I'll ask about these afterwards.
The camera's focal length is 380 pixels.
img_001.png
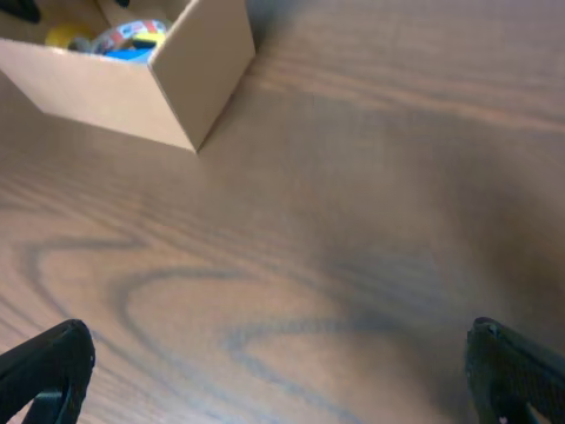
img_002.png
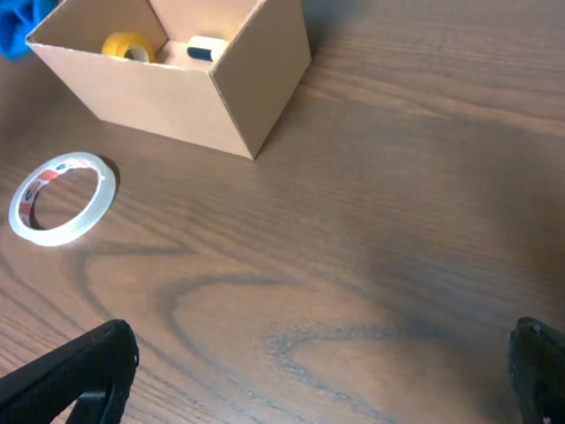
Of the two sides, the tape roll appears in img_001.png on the left.
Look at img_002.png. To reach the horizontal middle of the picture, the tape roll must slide right.
